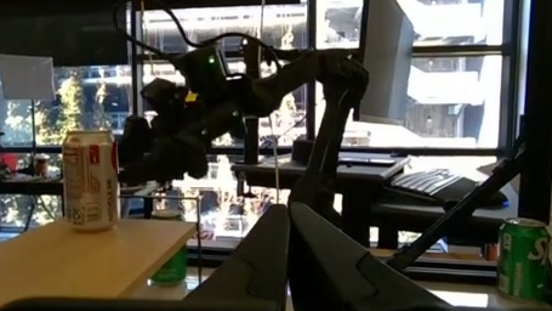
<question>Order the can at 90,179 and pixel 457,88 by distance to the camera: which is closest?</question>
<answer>The can at 90,179 is in front.</answer>
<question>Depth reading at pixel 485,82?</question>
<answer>Estimated at 3.18 m.</answer>
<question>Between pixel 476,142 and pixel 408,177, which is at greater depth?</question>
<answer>Pixel 476,142 is the more distant one.</answer>
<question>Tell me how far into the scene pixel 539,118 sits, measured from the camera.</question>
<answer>0.64 m.</answer>
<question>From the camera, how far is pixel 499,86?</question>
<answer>It's about 3.18 m away.</answer>
